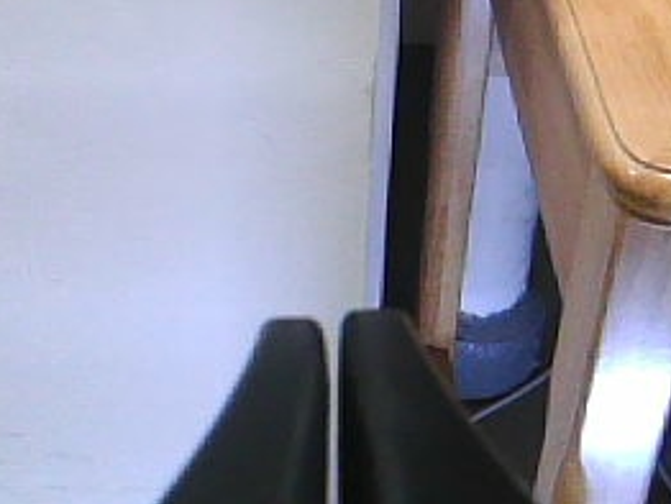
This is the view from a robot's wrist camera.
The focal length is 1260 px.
Question: The spot at pixel (34, 72) nearer to the lens than the spot at pixel (116, 446)? Reply YES or NO.
Answer: YES

Question: I want to know how far the spot at pixel (510, 326) is from the camera. (in cm) Just the number.
Answer: 138.1

Question: Report the depth difference of the spot at pixel (190, 188) with respect to the spot at pixel (298, 410). (in cm) Just the number.
Answer: 72.4

Question: What depth would a depth sensor at the camera report for the spot at pixel (295, 152) (cm)? Just the number.
Answer: 80.5

Question: Quick one: depth of the spot at pixel (26, 267) (cm)? Just the number.
Answer: 86.5

Question: So how far is the spot at pixel (190, 188) from the spot at pixel (295, 152) (cm)? Just the number.
Answer: 7.4

Question: distance from the spot at pixel (26, 267) to the spot at pixel (116, 446) (cm)? Just the number.
Answer: 19.5

